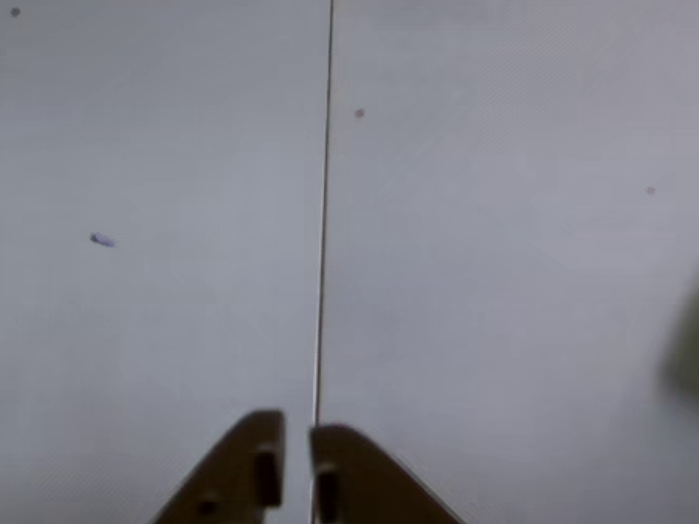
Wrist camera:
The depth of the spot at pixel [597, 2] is forty-five centimetres.
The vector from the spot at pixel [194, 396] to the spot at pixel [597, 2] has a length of nineteen centimetres.
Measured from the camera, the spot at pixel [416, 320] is forty centimetres away.
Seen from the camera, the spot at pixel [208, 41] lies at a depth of forty-three centimetres.
